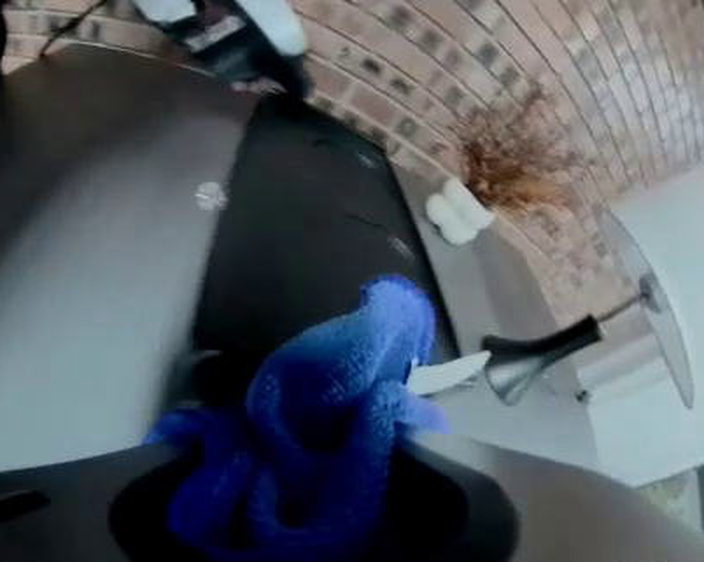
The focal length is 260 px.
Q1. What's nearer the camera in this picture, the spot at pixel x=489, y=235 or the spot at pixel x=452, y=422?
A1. The spot at pixel x=452, y=422.

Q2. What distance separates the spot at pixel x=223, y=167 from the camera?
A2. ~23.4 centimetres.

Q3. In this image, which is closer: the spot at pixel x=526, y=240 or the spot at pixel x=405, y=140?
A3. The spot at pixel x=405, y=140.

